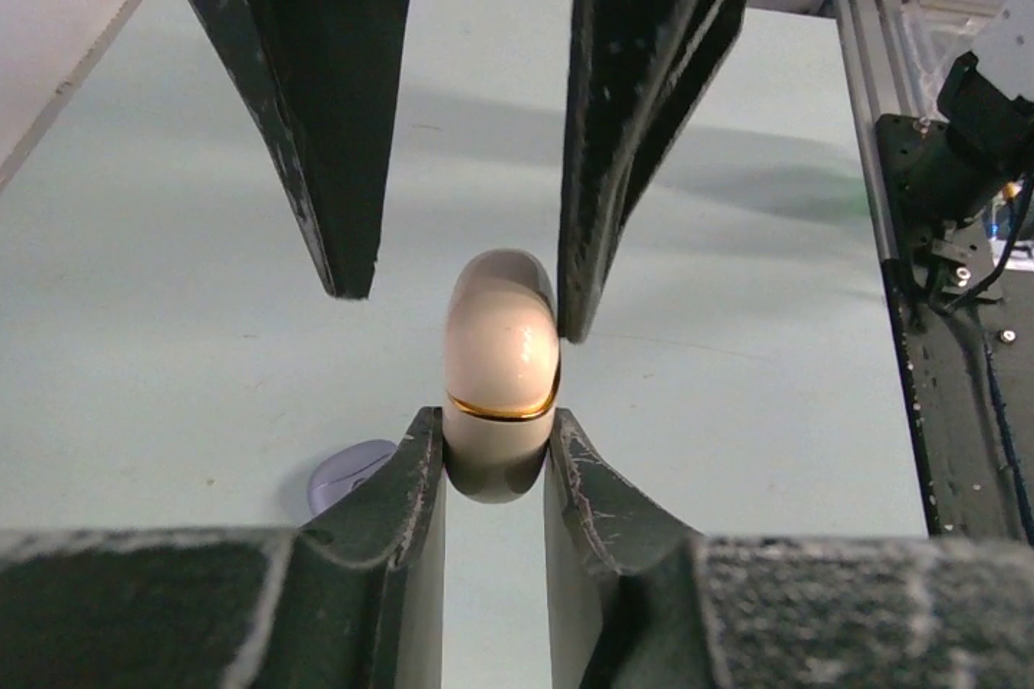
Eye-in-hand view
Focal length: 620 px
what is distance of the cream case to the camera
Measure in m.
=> 0.112 m
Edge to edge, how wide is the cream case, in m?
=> 0.022 m
